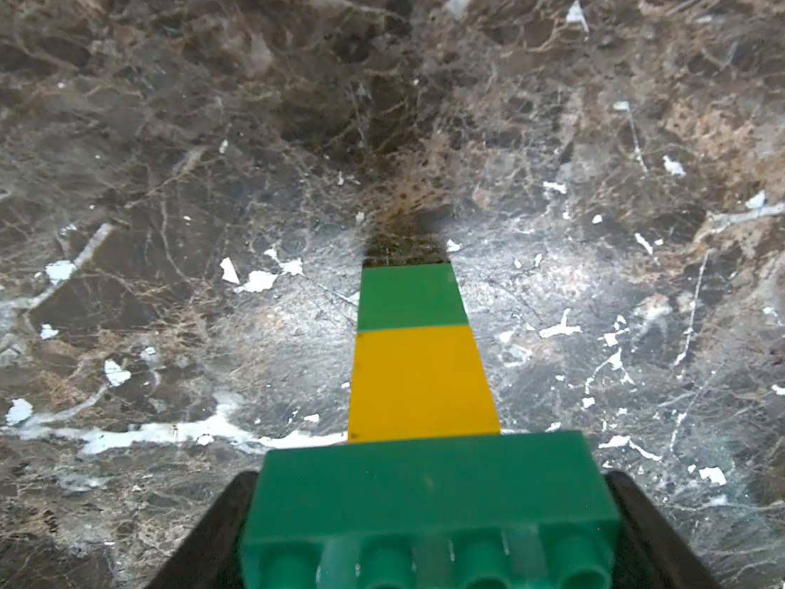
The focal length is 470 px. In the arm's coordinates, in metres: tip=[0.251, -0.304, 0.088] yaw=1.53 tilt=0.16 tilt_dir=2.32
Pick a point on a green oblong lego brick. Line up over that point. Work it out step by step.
Green oblong lego brick: at (429, 496)
Where the gripper would land: (426, 499)
Offset right in the image ≈ 0.000 m
Offset up in the image ≈ 0.011 m
Image right, in the arm's axes = (cos(yaw), sin(yaw)) = (cos(1.53), sin(1.53)) = (0.041, 0.999)
Image up, in the arm's axes = (-sin(yaw), cos(yaw)) = (-0.999, 0.041)
Move = offset right * image right + offset up * image up = 0.000 * (0.041, 0.999) + 0.011 * (-0.999, 0.041) = (-0.011, 0.000) m
Goal = tip + move = (0.251, -0.304) + (-0.011, 0.000) = (0.240, -0.304) m
Length of the move = sqrt((-0.011)^2 + 0.000^2) = 0.011 m
Lined up before the move (within 0.02 m)? 0.011 < 0.02, so yes
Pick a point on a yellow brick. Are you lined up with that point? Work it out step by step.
Yellow brick: at (417, 382)
Where the gripper would land: (426, 499)
Offset right in the image ≈ 0.001 m
Offset up in the image ≈ 0.010 m
Image right, in the arm's axes = (cos(yaw), sin(yaw)) = (cos(1.53), sin(1.53)) = (0.041, 0.999)
Image up, in the arm's axes = (-sin(yaw), cos(yaw)) = (-0.999, 0.041)
Move = offset right * image right + offset up * image up = 0.001 * (0.041, 0.999) + 0.010 * (-0.999, 0.041) = (-0.010, 0.001) m
Goal = tip + move = (0.251, -0.304) + (-0.010, 0.001) = (0.241, -0.303) m
Length of the move = sqrt((-0.010)^2 + 0.001^2) = 0.010 m
Lined up (within 0.02 m)? 0.010 < 0.02, so yes
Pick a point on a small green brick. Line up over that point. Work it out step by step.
Small green brick: at (411, 295)
Where the gripper would land: (426, 499)
Offset right in the image ≈ 0.003 m
Offset up in the image ≈ 0.012 m
Image right, in the arm's axes = (cos(yaw), sin(yaw)) = (cos(1.53), sin(1.53)) = (0.041, 0.999)
Image up, in the arm's axes = (-sin(yaw), cos(yaw)) = (-0.999, 0.041)
Move = offset right * image right + offset up * image up = 0.003 * (0.041, 0.999) + 0.012 * (-0.999, 0.041) = (-0.012, 0.003) m
Goal = tip + move = (0.251, -0.304) + (-0.012, 0.003) = (0.239, -0.301) m
Length of the move = sqrt((-0.012)^2 + 0.003^2) = 0.012 m
Lined up before the move (within 0.02 m)? 0.012 < 0.02, so yes
